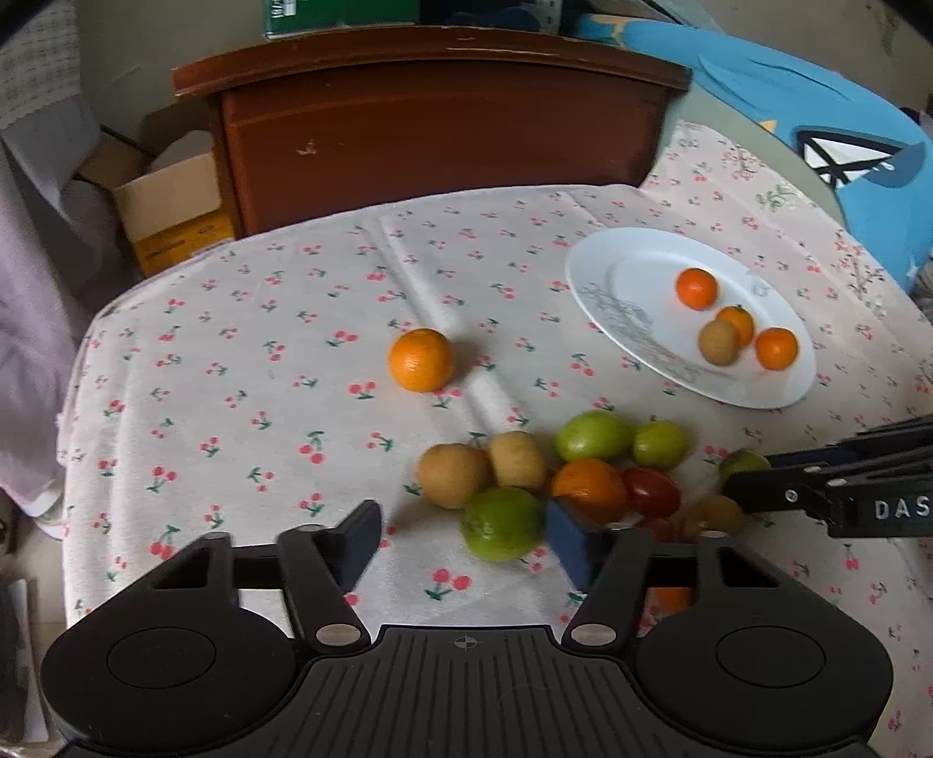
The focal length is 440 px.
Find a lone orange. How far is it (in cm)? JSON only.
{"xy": [421, 358], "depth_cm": 20.8}
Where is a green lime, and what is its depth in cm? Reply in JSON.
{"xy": [502, 523], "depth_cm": 15.4}
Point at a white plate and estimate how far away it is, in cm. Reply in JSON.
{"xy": [630, 262], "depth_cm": 31.7}
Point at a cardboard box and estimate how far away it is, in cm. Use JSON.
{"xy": [169, 204], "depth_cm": 35.1}
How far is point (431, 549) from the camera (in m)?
0.169
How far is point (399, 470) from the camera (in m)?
0.194
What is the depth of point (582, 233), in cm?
35.3
